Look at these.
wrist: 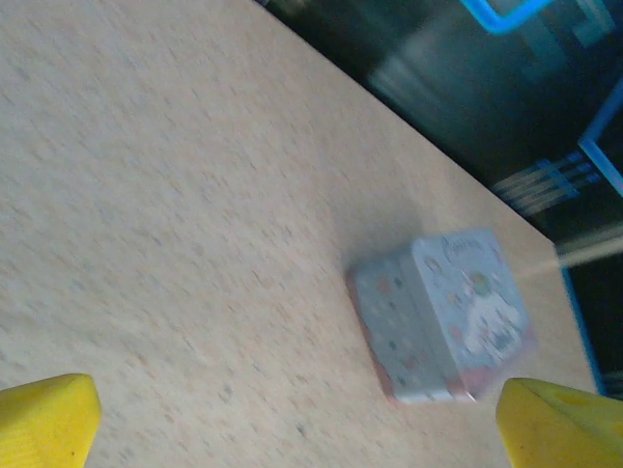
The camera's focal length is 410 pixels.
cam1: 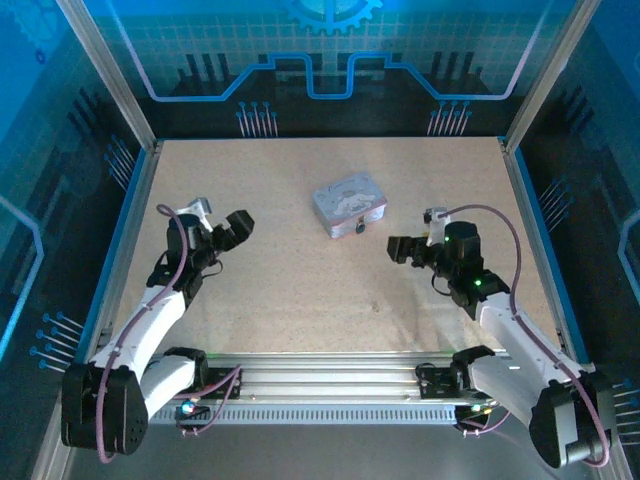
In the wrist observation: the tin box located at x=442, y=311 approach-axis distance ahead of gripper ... 7 inches
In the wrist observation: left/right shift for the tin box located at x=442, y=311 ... Right 4 inches
